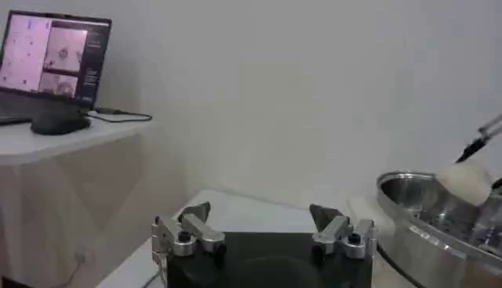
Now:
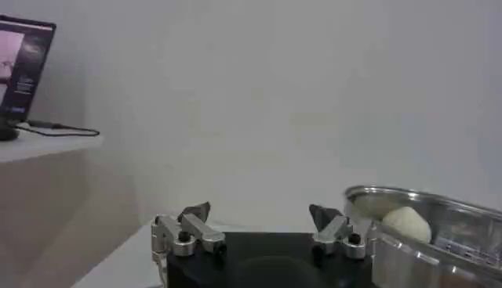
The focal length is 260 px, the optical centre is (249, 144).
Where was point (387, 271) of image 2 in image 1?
[413, 259]
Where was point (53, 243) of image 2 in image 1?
[119, 210]
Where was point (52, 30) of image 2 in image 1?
[108, 25]
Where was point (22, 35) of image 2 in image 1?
[85, 32]
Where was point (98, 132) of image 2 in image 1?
[151, 117]
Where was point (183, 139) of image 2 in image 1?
[225, 122]
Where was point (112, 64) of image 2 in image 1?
[160, 53]
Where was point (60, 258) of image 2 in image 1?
[126, 223]
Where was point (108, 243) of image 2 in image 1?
[163, 213]
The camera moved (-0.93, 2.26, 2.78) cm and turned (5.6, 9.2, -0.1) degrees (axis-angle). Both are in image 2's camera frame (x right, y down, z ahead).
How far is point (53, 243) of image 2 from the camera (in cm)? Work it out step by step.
In image 1: (119, 210)
Lens distortion: small
Corrected for the turn = (119, 210) rotated by (-5.6, -9.2, 0.1) degrees = (56, 246)
Disparity in x = 56 - 53 = 3 px, too small to triangulate
Estimated depth ≈ 80.0 cm
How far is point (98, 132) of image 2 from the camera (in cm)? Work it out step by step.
In image 1: (151, 117)
Lens distortion: small
Corrected for the turn = (151, 117) rotated by (-5.6, -9.2, 0.1) degrees = (101, 141)
Disparity in y = 141 - 132 = 9 px, too small to triangulate
Estimated depth ≈ 63.3 cm
